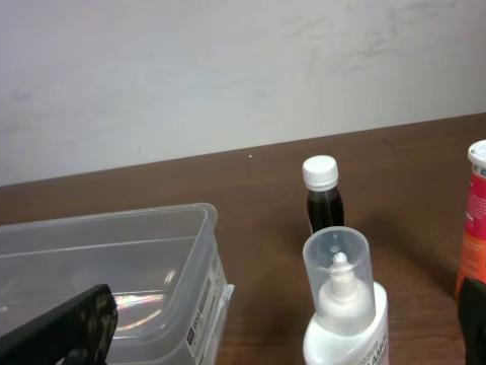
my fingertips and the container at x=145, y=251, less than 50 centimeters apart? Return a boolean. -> true
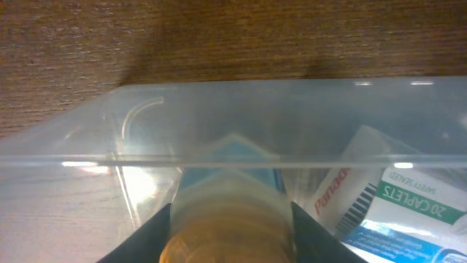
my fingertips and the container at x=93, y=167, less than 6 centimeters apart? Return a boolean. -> false
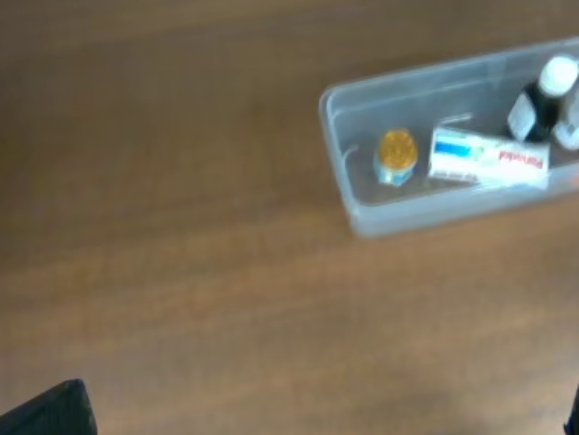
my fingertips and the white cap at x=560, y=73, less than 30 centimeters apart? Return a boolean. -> false
